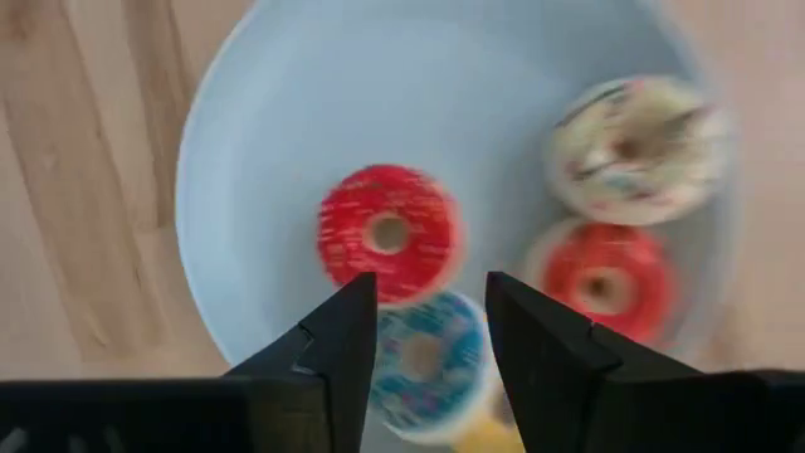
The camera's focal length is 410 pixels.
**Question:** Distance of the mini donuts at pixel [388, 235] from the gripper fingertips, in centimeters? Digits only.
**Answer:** 3.7

